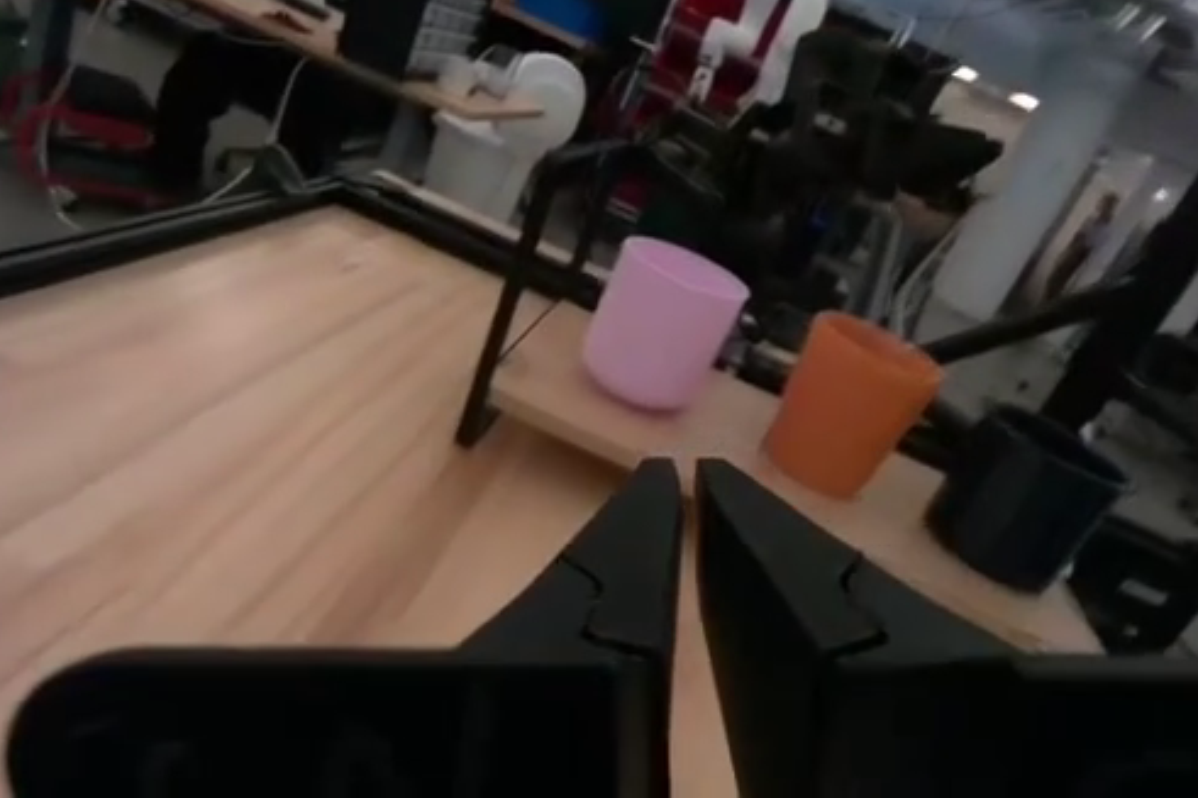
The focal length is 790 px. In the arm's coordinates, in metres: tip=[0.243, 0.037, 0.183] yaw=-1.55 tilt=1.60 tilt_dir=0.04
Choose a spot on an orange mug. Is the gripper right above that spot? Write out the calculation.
Orange mug: pixel (864, 381)
Where the gripper would land: below the picture
Error right in the picture: about 0.167 m
Error up in the picture: about 0.360 m
Picture right, in the arm's axes = (cos(yaw), sin(yaw)) = (cos(-1.55), sin(-1.55)) = (0.021, -1.000)
Picture up, in the arm's axes = (-sin(yaw), cos(yaw)) = (1.000, 0.021)
Move = error right * picture right + error up * picture up = 0.167 * (0.021, -1.000) + 0.360 * (1.000, 0.021) = (0.364, -0.159) m
New position = tip + move = (0.243, 0.037) + (0.364, -0.159) = (0.607, -0.122) m
Distance to move = sqrt(0.364^2 + (-0.159)^2) = 0.397 m
Lined up (within 0.02 m)? 0.397 >= 0.02, so no
